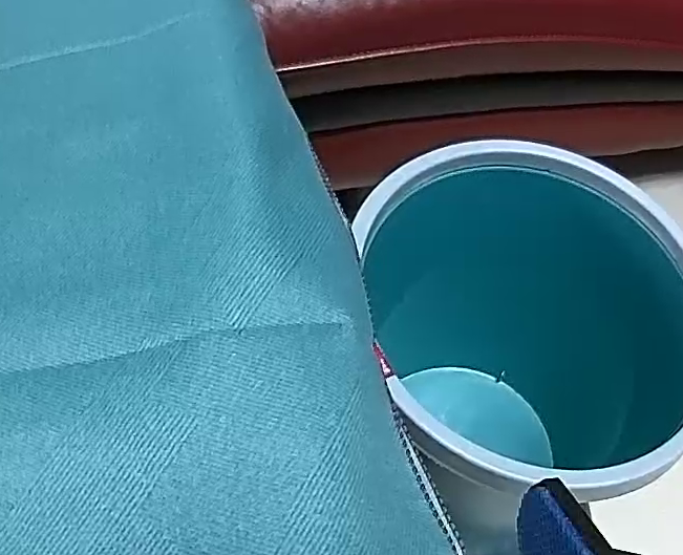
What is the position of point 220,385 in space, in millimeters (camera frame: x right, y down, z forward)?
(-44, 39, 230)

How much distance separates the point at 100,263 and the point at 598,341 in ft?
1.18

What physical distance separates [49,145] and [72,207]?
0.179 ft

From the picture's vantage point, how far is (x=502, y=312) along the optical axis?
49.9cm

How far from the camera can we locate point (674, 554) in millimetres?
663

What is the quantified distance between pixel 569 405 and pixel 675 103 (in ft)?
1.90

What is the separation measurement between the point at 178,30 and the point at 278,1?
26.1cm

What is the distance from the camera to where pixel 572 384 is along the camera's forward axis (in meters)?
0.49

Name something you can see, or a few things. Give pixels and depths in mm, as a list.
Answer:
- teal cloth table cover (139, 370): 233 mm
- teal round plastic bin (537, 307): 487 mm

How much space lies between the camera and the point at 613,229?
1.347 ft

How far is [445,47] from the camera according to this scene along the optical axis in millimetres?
652

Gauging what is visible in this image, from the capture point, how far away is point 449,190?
42.0 cm

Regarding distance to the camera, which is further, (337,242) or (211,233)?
(337,242)

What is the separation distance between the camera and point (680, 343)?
14.33 inches

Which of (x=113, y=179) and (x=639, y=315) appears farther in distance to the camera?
(x=639, y=315)

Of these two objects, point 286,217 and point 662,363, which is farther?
point 662,363

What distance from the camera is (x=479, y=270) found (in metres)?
0.48

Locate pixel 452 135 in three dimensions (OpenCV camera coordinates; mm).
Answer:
(140, -176, 784)
